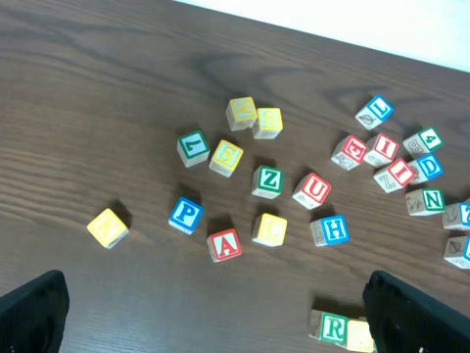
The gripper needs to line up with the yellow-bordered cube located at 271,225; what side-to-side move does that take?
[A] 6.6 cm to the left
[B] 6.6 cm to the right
[B]
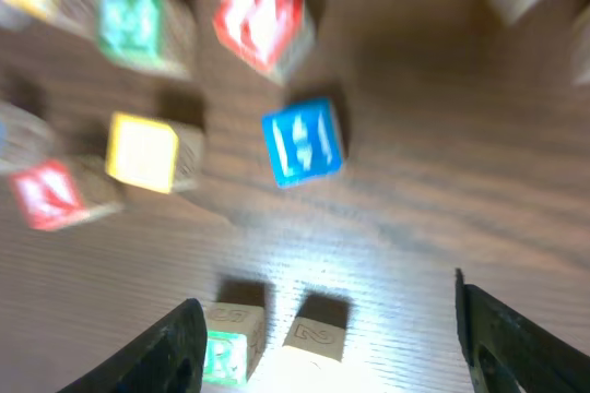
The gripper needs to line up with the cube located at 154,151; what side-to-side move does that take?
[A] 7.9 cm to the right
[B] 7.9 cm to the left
[B]
